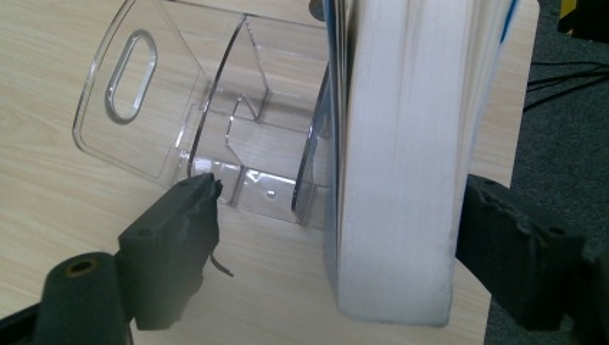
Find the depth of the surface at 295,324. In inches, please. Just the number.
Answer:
12.0
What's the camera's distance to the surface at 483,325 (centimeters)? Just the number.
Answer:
29.4
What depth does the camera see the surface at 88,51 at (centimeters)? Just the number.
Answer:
39.7
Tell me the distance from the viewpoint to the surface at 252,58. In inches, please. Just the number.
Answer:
11.3
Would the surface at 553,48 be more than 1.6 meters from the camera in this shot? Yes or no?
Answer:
no
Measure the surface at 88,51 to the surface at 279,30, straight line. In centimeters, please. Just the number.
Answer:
29.6
